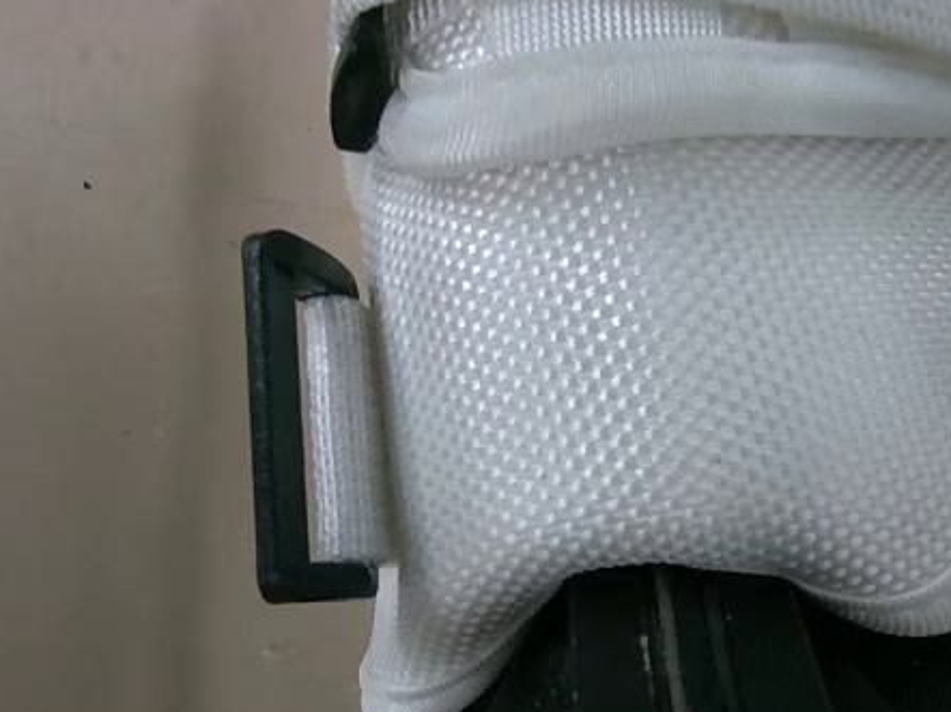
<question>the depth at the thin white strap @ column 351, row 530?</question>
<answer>Roughly 7 cm from the viewpoint.</answer>
